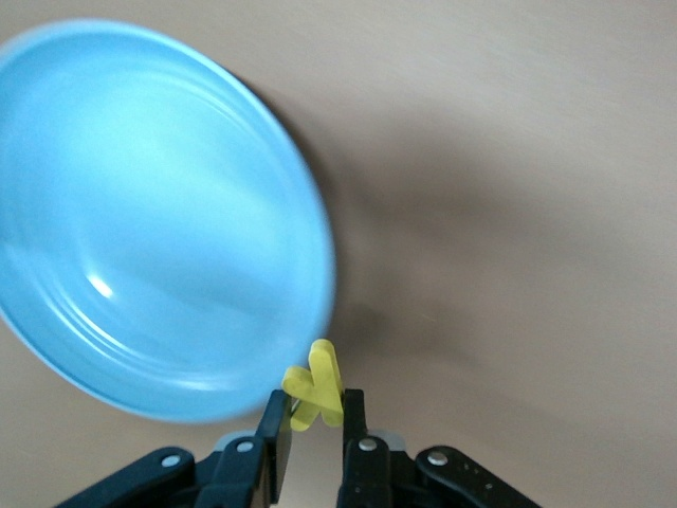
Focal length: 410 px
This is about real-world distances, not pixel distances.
Operator: How far is the spot at column 219, row 139 to the spot at column 513, row 116? Round it.
Robot: 13 centimetres
Operator: how far is the spot at column 416, row 423 from the spot at column 420, row 76 in real life
Round it.
Robot: 18 centimetres
Operator: Can you tell how far the spot at column 420, row 76 is from the camera? Round it.
Robot: 17 centimetres
